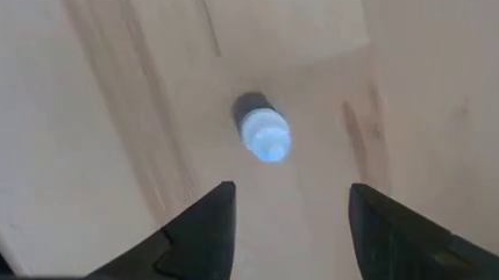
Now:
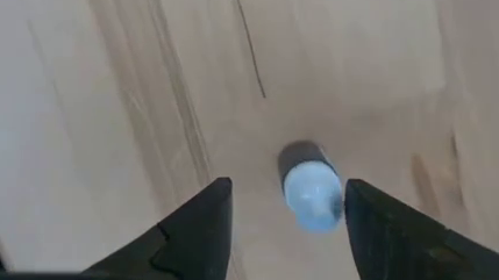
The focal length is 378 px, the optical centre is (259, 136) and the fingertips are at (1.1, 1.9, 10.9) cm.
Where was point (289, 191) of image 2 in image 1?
[245, 133]
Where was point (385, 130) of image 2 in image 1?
[320, 80]
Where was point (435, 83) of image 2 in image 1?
[360, 40]
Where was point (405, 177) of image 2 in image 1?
[337, 117]
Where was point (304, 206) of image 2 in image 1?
[259, 146]
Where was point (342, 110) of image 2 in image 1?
[285, 64]
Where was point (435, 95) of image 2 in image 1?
[358, 51]
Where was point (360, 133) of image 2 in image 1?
[300, 82]
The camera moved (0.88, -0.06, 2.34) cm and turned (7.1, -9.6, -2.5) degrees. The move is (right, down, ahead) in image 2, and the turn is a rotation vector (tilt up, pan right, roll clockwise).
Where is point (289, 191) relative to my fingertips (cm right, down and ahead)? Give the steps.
In image 1: (245, 133)
Lens distortion: small
With the camera's turn undone = (245, 133) rotated by (-7.1, 9.6, 2.5) degrees = (308, 181)
Shift in x = 308 - 289 = 19 px
Pixels from centre = 308 - 259 = 49 px
Depth = (focal length · move right - pixels from centre · move ahead) / shift = (378 · 0.88 - 49 · 2.34) / 19 = (332.64 - 114.66) / 19 = 217.98 / 19 = 11.5 cm
Right of the camera = (x - centre x) · depth / focal length = (289 - 259) · 11.5 / 378 = 0.9 cm
Down from the camera = (y - centre y) · depth / focal length = (191 - 136) · 11.5 / 378 = 1.7 cm
From the fingertips = (right, down, depth) - fingertips = (0.9, 1.7, 11.5) - (1.1, 1.9, 10.9) = (-0.2, -0.2, 0.6) cm
If I closed now, would that point be between the fingertips? maybe
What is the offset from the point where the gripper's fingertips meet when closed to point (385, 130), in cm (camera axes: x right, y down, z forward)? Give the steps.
In image 1: (320, 80)
Lens distortion: small
With the camera's turn undone = (320, 80) rotated by (-7.1, 9.6, 2.5) degrees = (388, 130)
Shift in x = 388 - 385 = 3 px, too small to triangulate
Depth by eye ≈ 14.0 cm
Right of the camera = (x - centre x) · depth / focal length = (385 - 259) · 14.0 / 378 = 4.7 cm
Down from the camera = (y - centre y) · depth / focal length = (130 - 136) · 14.0 / 378 = -0.2 cm
From the fingertips = (right, down, depth) - fingertips = (4.7, -0.2, 14.0) - (1.1, 1.9, 10.9) = (3.6, -2.1, 3.1) cm
If I closed now, would that point be between the fingertips? no
